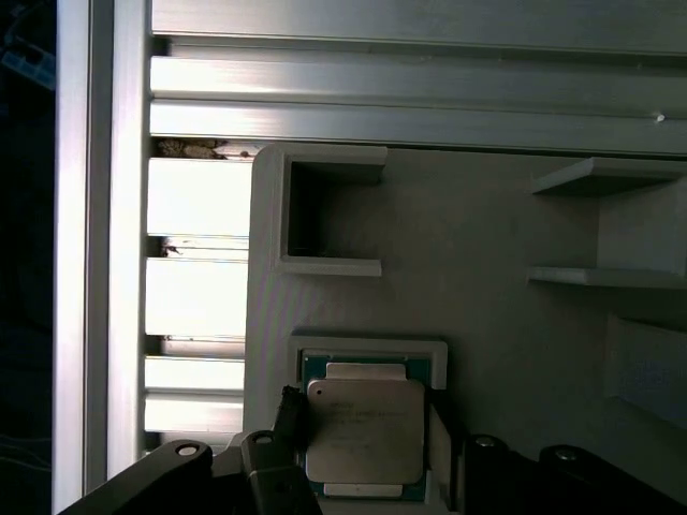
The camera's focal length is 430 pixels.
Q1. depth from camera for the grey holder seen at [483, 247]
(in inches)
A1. 6.4 in.

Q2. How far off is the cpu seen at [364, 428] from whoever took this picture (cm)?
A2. About 15.0 cm.

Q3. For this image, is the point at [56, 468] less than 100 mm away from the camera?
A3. no

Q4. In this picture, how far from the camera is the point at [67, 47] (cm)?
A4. That's 16.6 cm.

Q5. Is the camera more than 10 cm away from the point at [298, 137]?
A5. yes

